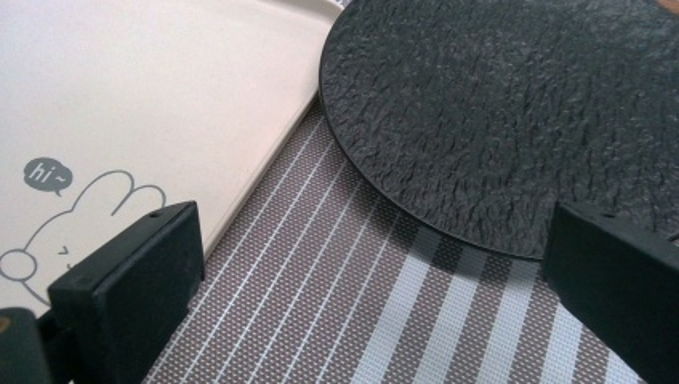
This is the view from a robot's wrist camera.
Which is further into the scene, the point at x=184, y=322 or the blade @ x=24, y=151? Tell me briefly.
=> This photo doesn't show any blade.
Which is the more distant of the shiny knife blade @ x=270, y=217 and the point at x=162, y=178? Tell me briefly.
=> No shiny knife blade in view, so I can't say.
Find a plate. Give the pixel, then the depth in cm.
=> x=513, y=112, 19.1 centimeters
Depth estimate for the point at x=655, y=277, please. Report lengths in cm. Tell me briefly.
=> Depth: 6.4 centimeters.
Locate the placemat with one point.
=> x=321, y=319
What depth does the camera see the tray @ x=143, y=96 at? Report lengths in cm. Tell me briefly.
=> 21.6 centimeters.
